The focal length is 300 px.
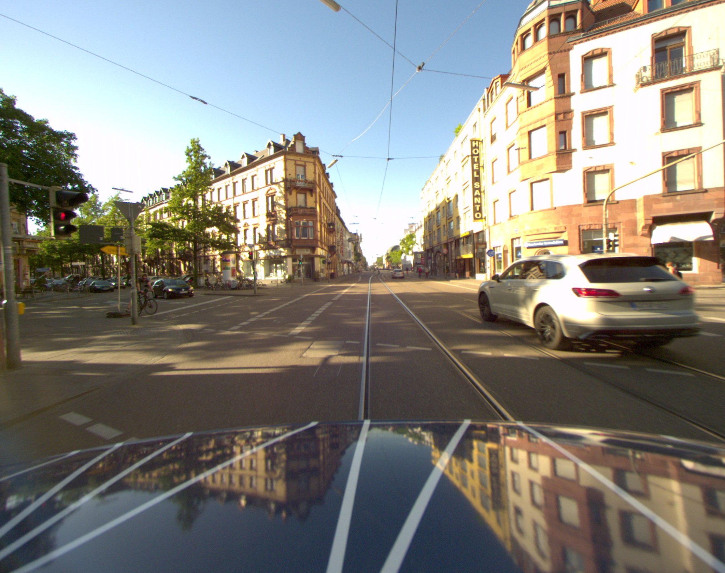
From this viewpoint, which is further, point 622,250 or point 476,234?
point 476,234

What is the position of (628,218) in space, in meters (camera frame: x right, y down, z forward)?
(15.85, -4.08, 17.25)

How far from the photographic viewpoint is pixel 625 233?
57.1 ft

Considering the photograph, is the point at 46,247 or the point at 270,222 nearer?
the point at 46,247

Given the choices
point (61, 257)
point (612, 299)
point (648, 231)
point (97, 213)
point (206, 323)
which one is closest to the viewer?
point (612, 299)

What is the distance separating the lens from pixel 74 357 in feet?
21.2

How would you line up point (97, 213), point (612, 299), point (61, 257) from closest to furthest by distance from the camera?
point (612, 299), point (97, 213), point (61, 257)

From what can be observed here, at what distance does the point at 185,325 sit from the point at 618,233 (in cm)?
2346

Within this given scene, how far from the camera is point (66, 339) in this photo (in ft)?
28.3

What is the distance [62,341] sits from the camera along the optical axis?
8.32 m

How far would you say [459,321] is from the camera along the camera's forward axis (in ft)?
29.5

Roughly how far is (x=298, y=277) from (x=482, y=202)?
23850 mm

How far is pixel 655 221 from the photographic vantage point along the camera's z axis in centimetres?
1678

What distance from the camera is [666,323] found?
332 cm

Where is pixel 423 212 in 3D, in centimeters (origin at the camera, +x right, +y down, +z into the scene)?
(1258, -1555, 6084)

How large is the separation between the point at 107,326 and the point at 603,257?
1001 inches

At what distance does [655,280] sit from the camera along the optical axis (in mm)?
3536

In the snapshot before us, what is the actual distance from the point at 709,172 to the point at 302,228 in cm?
3377

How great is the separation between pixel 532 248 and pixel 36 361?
23.6 meters

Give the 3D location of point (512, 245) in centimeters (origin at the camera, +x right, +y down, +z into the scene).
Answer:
(1185, -330, 2310)

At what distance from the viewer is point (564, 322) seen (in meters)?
4.68

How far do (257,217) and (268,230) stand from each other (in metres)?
3.33
